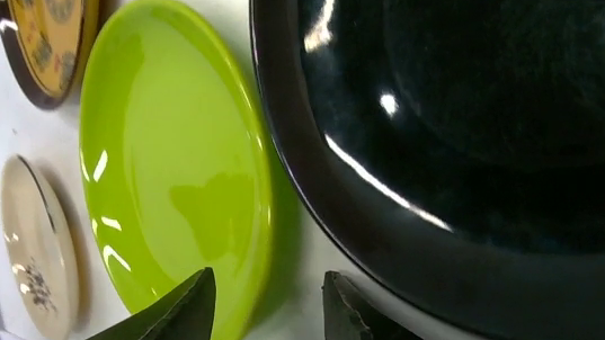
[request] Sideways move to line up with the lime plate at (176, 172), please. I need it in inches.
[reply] left by 1.8 in
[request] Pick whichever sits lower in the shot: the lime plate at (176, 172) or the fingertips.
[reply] the fingertips
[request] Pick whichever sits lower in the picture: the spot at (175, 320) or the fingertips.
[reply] the spot at (175, 320)
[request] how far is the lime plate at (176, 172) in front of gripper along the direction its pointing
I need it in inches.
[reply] 2.6 in
